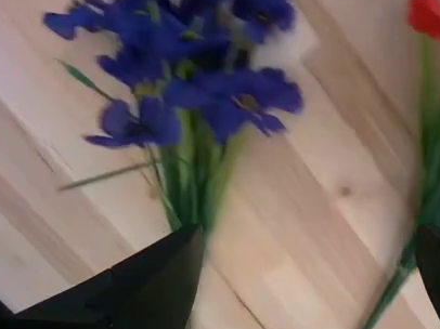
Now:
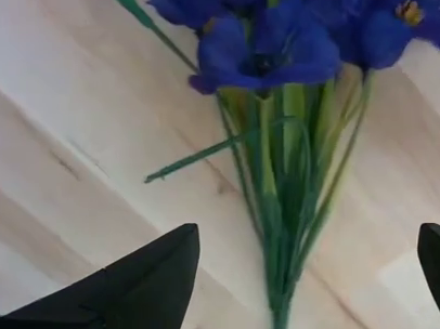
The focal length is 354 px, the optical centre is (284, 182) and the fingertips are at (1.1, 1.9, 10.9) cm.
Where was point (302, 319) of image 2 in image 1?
[210, 302]
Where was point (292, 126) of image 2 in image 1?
[184, 163]
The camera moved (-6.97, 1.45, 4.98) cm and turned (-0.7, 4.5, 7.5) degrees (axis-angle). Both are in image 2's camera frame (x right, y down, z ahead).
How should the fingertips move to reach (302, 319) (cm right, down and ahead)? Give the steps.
In image 1: (210, 302)
Lens distortion: small
Without the rotation = (210, 302) rotated by (0.7, -4.5, -7.5) degrees = (197, 310)
Disparity in x = 197 - 302 = -105 px
Pixels from centre = 197 - 284 = -87 px
Depth = (focal length × move right - pixels from centre × move ahead) / disparity = (354 × (-6.97) - (-87) × 4.98) / (-105) = (-2467.38 - (-433.26)) / (-105) = -2034.12 / (-105) = 19.4 cm
Right of the camera = (x - centre x) × depth / focal length = (302 - 284) × 19.4 / 354 = 1.0 cm
Down from the camera = (y - centre y) × depth / focal length = (319 - 182) × 19.4 / 354 = 7.5 cm
Offset = (right, down, depth) - fingertips = (1.0, 7.5, 19.4) - (1.1, 1.9, 10.9) = (-0.1, 5.6, 8.5) cm
Between the fingers? no
